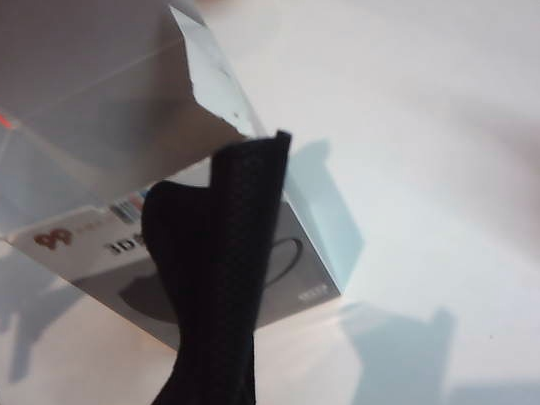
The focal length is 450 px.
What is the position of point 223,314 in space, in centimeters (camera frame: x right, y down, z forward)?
(-0.7, 1.8, 7.2)

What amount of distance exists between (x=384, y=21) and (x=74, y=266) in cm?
36.0

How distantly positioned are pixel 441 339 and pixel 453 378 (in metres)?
0.022

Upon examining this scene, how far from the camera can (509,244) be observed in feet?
0.936

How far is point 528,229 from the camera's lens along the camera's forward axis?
286 mm

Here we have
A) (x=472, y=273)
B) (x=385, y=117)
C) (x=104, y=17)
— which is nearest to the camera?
(x=104, y=17)

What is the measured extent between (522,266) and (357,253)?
10.0cm

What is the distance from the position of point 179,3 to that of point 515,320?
0.809ft

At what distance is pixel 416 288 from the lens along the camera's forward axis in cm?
29.1

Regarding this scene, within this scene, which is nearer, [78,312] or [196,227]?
[196,227]

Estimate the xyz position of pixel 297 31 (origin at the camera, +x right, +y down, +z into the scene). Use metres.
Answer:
(0.028, -0.177, 0.475)

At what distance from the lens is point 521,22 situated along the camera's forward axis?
0.376m

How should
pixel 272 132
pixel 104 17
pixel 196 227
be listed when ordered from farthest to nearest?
pixel 272 132
pixel 104 17
pixel 196 227

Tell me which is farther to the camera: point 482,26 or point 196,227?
point 482,26

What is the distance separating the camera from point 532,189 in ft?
0.980

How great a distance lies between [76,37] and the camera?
0.695ft

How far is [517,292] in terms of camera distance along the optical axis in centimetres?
26.9

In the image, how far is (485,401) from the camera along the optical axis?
246mm

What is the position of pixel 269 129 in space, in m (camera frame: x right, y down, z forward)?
(0.000, -0.067, 0.415)

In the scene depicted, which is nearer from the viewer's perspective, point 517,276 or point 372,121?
point 517,276

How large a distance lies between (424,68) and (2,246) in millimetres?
437

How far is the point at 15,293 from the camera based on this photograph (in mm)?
417

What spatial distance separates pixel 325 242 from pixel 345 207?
3.2cm
